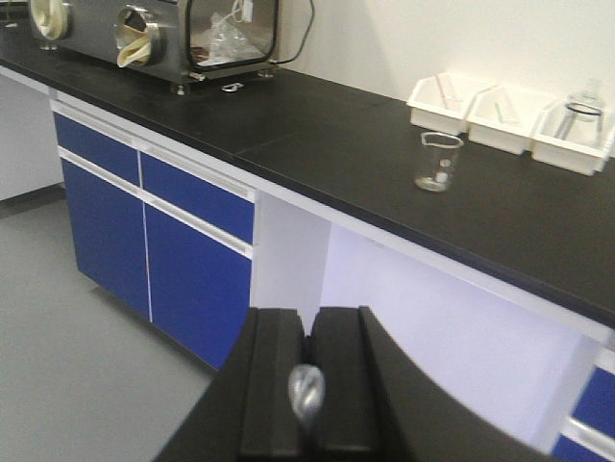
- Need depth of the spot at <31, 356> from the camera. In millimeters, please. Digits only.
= 1445
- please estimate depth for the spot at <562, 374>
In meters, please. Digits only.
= 1.037
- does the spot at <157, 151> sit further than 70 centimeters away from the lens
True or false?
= true
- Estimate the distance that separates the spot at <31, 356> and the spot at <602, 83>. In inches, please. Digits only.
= 69.0
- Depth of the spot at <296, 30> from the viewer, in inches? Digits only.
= 64.8
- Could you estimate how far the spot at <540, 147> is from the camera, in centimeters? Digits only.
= 110.9
